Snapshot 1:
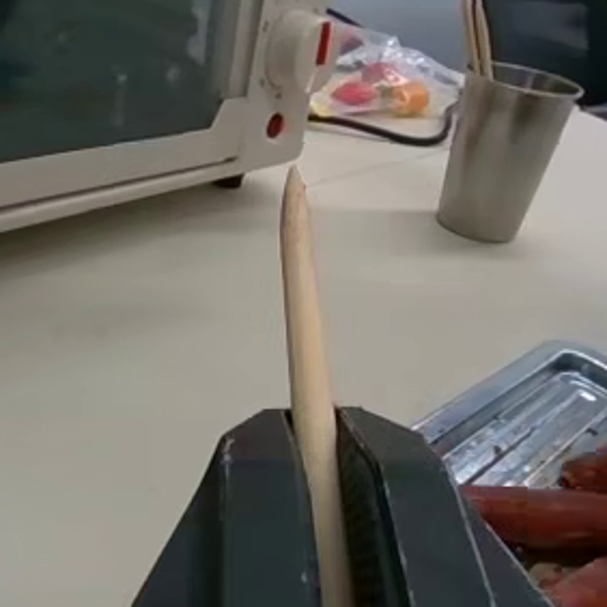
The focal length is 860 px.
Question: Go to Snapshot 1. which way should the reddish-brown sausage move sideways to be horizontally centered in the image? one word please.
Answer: Left

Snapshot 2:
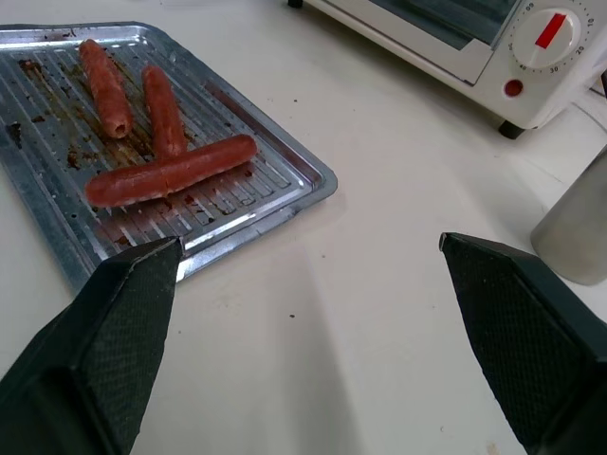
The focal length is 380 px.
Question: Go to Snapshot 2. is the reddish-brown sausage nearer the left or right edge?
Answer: Left

